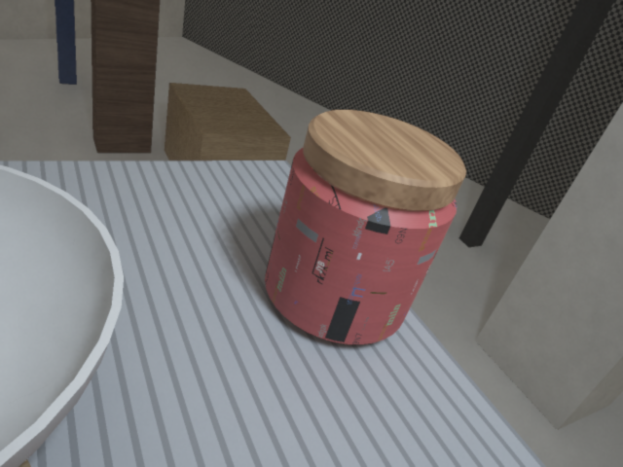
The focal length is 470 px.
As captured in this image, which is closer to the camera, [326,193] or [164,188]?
[326,193]

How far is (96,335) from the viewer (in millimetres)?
163

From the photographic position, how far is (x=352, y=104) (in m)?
2.700

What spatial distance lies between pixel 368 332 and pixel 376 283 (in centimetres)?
3.2

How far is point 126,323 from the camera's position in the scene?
21.6 centimetres

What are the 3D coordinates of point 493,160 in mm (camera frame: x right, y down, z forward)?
(897, -363, 2331)

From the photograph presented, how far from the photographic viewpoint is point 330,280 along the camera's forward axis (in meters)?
0.211

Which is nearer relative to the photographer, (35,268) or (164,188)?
(35,268)

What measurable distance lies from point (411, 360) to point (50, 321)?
0.545ft

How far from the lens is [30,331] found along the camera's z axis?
187 mm

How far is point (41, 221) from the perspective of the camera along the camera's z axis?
0.205 meters

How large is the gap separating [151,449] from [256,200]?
19.1 centimetres

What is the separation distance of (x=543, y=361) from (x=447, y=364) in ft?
3.680

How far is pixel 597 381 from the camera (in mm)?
1088

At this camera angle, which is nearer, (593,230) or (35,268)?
(35,268)

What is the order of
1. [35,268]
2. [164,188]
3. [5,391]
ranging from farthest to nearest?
[164,188] > [35,268] > [5,391]

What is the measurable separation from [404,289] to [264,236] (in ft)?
0.362

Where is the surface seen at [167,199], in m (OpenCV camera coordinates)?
(-0.093, -0.022, 0.307)

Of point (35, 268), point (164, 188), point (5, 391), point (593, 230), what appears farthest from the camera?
point (593, 230)

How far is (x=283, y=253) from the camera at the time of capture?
0.742 ft

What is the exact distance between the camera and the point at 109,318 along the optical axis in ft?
0.496

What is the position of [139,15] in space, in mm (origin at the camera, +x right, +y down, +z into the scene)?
(-564, -717, 1549)

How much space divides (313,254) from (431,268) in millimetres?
1519
